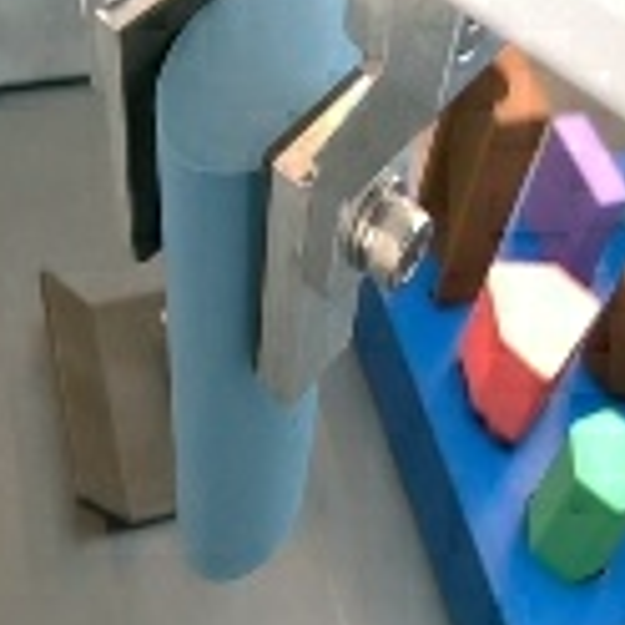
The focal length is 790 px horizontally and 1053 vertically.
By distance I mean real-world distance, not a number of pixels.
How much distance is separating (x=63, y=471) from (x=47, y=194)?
0.170 metres

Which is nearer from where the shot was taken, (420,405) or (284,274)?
(284,274)

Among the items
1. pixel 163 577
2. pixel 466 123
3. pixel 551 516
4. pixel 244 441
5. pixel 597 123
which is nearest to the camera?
pixel 244 441

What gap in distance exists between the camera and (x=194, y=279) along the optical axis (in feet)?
0.434

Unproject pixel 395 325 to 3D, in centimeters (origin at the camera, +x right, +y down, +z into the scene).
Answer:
(4.5, 0.6, 45.5)

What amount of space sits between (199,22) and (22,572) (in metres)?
0.315

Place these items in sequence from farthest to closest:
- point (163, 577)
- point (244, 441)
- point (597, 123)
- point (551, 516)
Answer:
point (597, 123) → point (163, 577) → point (551, 516) → point (244, 441)

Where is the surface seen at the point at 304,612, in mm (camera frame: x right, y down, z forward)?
(-4, 119, 409)

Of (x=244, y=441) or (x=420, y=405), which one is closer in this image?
(x=244, y=441)

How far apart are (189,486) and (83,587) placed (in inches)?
9.88

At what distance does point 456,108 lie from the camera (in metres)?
0.438

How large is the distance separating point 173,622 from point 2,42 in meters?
0.356

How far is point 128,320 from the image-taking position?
477 mm

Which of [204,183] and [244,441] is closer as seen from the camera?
[204,183]

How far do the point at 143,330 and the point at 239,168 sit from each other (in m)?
0.368

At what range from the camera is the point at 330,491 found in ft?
1.474

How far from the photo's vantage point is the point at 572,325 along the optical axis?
0.404 meters

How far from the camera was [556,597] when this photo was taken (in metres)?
0.385

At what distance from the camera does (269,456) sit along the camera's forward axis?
0.164 metres

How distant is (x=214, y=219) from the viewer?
0.405 ft

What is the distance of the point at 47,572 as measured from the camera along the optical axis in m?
0.392

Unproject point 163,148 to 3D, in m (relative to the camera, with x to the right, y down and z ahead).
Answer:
(-0.023, -0.019, 0.123)
